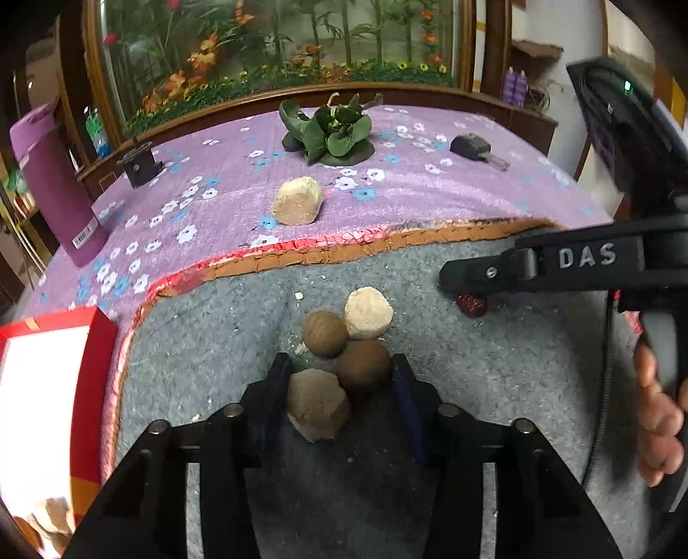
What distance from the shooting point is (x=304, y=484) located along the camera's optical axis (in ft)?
0.303

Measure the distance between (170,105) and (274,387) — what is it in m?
1.380

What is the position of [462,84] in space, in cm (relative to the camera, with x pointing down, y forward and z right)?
(-103.9, 93.0, 61.0)

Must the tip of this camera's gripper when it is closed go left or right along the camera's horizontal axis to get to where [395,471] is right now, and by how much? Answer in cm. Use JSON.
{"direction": "right", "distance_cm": 2.4}

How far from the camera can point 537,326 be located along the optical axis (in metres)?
0.135

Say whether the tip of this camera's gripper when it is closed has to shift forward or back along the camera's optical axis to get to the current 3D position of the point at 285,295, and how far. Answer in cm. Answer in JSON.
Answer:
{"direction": "forward", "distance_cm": 2.5}

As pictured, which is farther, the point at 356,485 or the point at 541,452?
the point at 356,485

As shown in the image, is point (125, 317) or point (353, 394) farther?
point (125, 317)

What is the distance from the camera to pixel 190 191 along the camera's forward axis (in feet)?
0.906

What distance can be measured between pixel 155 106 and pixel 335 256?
1.372 metres

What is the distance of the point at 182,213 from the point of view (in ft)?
0.787

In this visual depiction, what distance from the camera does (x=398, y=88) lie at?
0.925 metres

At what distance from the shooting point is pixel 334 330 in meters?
0.124

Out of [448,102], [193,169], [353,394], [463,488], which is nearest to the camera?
[463,488]

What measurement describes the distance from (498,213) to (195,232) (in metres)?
0.284

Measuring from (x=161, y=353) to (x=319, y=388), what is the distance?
0.105 metres

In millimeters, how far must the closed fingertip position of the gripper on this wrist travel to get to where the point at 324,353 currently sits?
11

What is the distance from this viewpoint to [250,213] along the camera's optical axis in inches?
8.85

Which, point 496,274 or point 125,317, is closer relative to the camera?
point 496,274

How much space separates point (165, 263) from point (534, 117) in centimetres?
162.2

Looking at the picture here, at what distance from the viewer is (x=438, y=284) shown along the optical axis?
0.158 meters

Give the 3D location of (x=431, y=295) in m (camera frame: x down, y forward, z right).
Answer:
(0.003, 0.153, 0.054)

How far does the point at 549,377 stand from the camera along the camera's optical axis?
113mm

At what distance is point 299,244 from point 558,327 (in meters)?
0.189

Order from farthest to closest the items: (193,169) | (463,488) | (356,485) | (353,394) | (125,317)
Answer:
1. (193,169)
2. (125,317)
3. (353,394)
4. (356,485)
5. (463,488)

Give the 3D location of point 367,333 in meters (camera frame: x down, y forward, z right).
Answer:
(0.021, 0.131, 0.013)

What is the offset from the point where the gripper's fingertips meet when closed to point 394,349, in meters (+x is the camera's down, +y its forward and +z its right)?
(-0.005, 0.003, 0.028)
